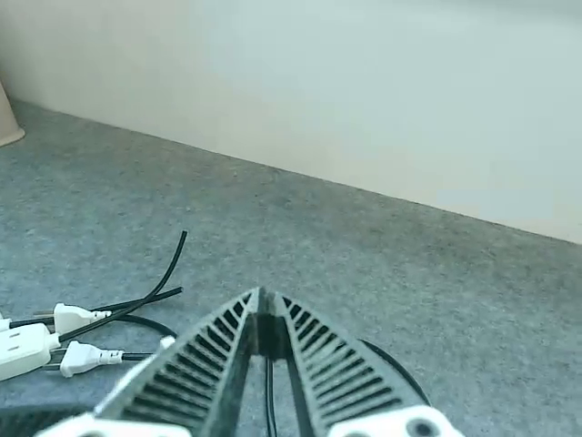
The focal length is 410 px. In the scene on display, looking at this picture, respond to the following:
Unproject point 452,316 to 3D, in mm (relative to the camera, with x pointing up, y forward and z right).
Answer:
(-90, 382, 139)

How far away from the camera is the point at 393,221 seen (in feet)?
1.60

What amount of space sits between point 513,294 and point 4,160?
61.5 cm

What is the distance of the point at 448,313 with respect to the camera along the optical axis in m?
0.39

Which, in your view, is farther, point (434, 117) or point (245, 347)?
point (434, 117)

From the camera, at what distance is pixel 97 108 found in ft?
2.02

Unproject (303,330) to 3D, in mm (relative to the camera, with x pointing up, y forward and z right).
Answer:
(-29, 107, 0)

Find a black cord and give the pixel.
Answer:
[270,392]

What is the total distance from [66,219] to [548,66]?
20.11 inches

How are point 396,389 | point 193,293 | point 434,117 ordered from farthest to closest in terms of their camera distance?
point 434,117
point 193,293
point 396,389

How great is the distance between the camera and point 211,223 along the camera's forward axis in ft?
1.50

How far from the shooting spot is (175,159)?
55.4 centimetres

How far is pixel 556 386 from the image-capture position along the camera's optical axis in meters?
0.33

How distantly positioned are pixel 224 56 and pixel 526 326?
0.44 m

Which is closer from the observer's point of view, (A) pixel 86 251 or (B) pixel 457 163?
(A) pixel 86 251

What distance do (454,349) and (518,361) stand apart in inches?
2.12

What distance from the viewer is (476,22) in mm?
390

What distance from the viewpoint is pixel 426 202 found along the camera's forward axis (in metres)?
0.52
